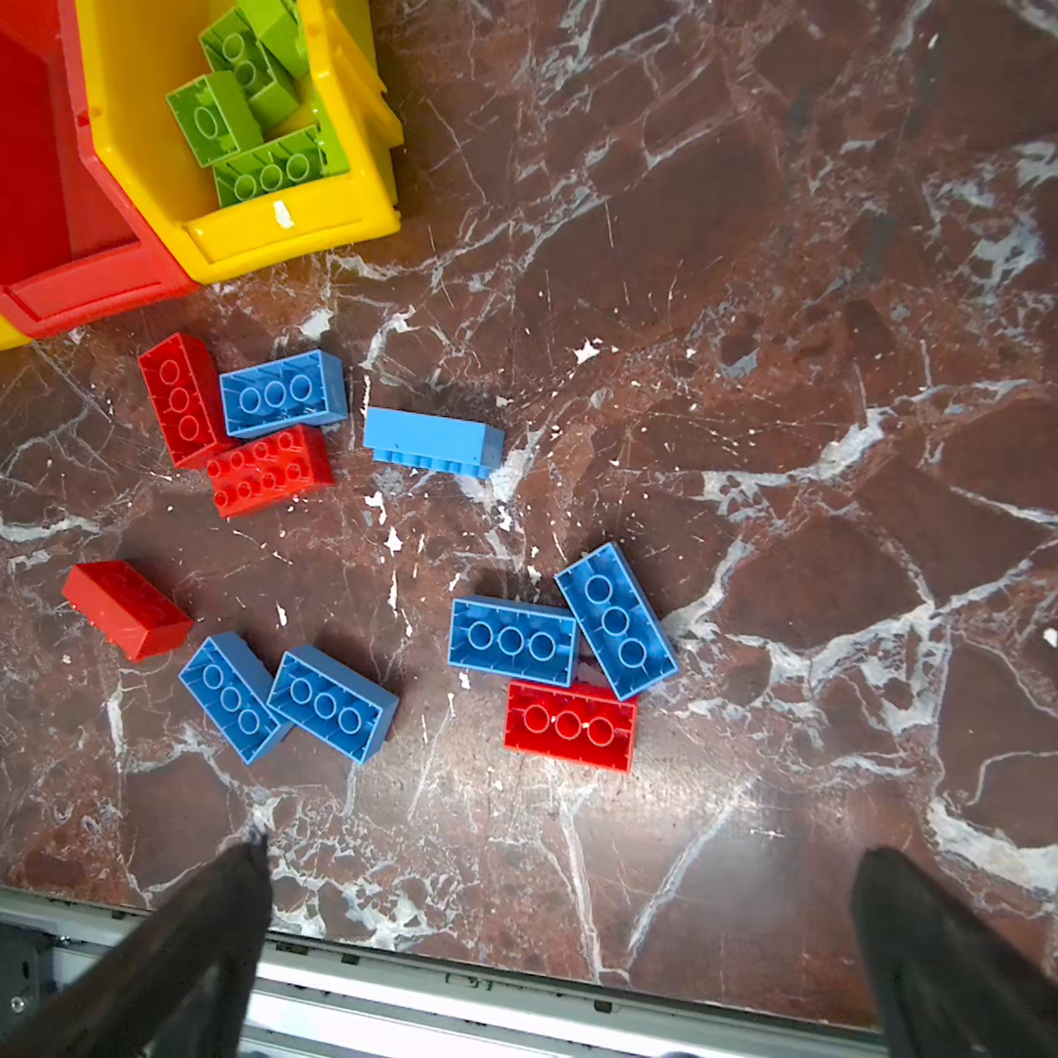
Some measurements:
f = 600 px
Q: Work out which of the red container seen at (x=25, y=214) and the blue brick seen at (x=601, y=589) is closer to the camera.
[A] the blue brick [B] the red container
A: [A] the blue brick
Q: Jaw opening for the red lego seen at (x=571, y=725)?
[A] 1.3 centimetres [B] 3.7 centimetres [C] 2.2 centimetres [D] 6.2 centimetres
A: [B] 3.7 centimetres
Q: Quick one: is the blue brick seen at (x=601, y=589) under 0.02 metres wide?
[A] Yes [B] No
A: [B] No
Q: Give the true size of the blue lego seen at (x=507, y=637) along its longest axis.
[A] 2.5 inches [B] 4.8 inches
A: [A] 2.5 inches
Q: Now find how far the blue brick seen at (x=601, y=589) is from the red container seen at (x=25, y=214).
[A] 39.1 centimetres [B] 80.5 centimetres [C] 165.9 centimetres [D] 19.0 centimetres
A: [A] 39.1 centimetres
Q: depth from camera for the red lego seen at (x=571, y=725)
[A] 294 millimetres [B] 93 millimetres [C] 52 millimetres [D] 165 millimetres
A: [A] 294 millimetres
